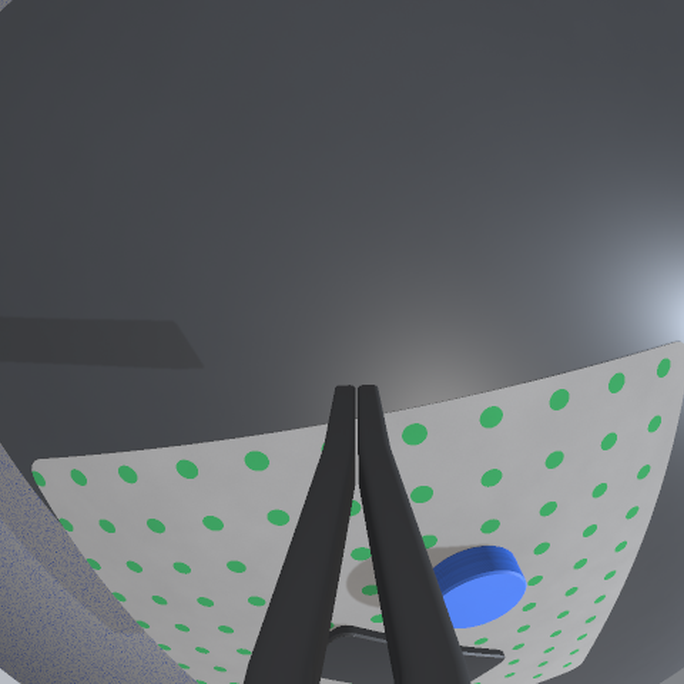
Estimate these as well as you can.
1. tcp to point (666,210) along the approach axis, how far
5.3 cm
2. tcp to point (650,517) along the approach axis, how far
1.1 cm
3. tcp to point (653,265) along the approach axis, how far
4.6 cm
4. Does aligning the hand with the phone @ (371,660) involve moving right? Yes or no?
yes
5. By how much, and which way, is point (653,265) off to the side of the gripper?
right by 13.1 cm
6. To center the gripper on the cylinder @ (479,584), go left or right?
right
